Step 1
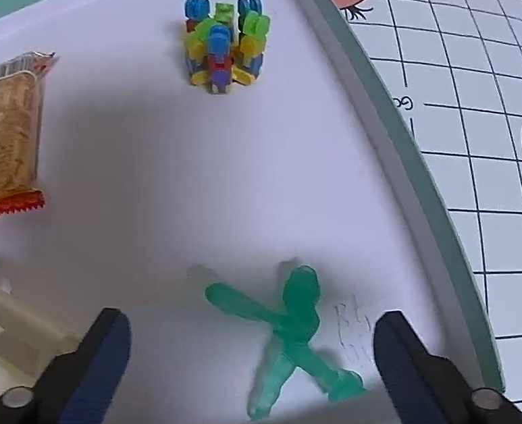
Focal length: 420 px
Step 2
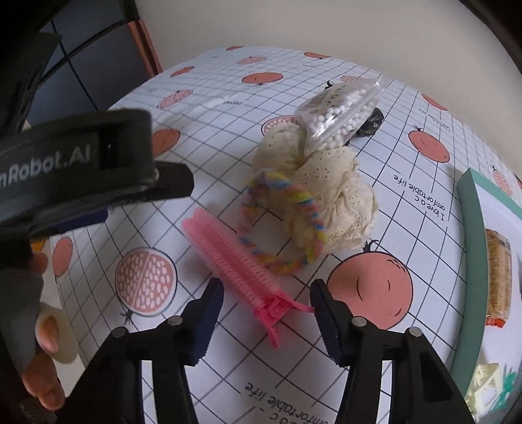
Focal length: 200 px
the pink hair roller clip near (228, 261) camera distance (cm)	12.0
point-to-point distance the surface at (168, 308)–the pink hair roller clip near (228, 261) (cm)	6.6
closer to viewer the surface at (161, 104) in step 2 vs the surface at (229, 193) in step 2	surface at (229, 193) in step 2
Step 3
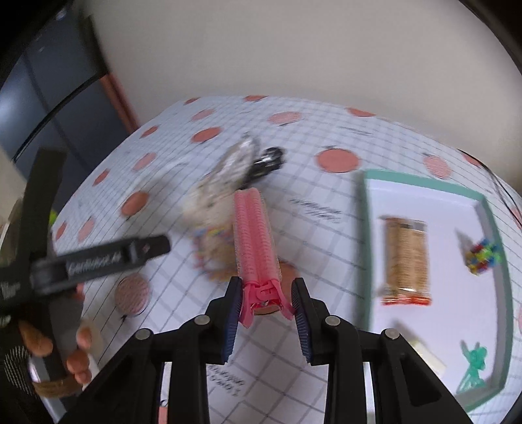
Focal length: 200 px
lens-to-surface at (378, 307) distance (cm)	16.0
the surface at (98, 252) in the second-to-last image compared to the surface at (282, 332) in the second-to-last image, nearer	surface at (282, 332) in the second-to-last image
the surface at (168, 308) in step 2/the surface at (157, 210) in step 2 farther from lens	surface at (157, 210) in step 2
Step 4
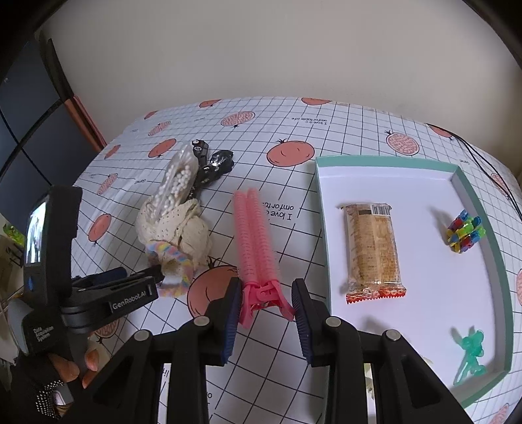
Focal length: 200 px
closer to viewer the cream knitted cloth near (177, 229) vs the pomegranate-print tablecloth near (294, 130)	cream knitted cloth
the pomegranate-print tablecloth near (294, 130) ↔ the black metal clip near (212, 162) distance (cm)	15.6
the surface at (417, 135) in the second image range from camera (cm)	18.7
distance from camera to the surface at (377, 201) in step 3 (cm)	22.5
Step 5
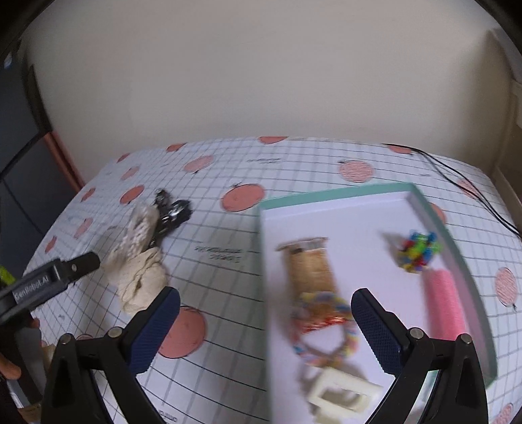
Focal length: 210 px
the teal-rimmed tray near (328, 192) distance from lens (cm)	25.7
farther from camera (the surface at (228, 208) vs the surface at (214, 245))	surface at (228, 208)
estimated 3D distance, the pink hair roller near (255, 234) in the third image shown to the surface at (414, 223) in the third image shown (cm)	16.9
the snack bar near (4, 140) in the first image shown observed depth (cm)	16.8
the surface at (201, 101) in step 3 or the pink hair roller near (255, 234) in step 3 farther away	surface at (201, 101) in step 3
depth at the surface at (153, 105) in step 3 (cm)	87.1
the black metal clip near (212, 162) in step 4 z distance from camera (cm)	26.6
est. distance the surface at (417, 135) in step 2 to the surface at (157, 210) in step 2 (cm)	32.5
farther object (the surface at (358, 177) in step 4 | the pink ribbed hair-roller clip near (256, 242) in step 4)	surface at (358, 177) in step 4
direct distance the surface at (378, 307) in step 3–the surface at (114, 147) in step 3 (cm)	171.6
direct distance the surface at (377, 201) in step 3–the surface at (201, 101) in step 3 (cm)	63.8
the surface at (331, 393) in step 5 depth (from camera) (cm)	11.6
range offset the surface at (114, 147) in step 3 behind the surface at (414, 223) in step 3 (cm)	93.8
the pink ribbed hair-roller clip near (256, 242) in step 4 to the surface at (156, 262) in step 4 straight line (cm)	12.7
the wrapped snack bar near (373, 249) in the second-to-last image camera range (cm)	15.2
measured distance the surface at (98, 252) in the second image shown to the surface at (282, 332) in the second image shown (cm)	20.0
